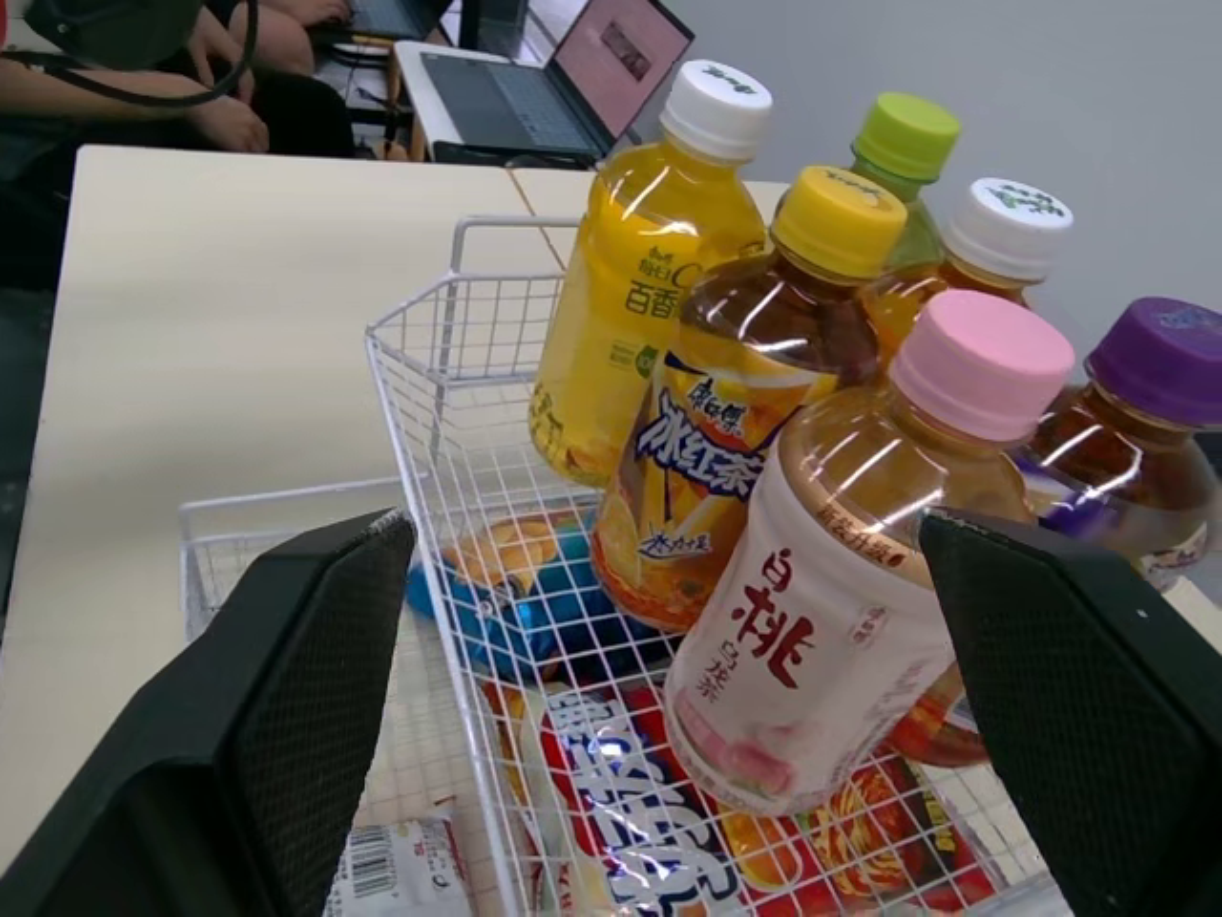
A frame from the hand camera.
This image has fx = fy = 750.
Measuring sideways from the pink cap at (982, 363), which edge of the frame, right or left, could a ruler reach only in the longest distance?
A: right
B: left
B
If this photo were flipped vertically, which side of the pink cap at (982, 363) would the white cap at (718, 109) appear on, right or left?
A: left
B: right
A
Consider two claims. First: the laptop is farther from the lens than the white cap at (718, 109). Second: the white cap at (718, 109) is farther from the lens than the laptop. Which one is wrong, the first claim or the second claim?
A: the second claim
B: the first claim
A
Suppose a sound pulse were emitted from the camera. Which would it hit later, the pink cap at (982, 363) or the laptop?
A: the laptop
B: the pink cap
A
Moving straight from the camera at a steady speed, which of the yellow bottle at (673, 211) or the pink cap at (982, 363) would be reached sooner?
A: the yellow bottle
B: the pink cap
B
